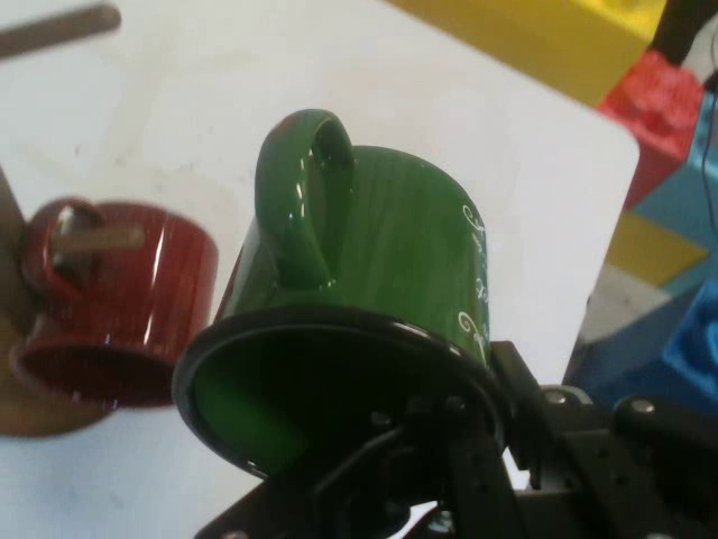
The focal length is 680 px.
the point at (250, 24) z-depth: 56.1 centimeters
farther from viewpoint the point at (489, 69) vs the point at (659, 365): The point at (659, 365)
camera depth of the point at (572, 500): 10.8 centimeters
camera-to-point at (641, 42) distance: 90.2 centimeters
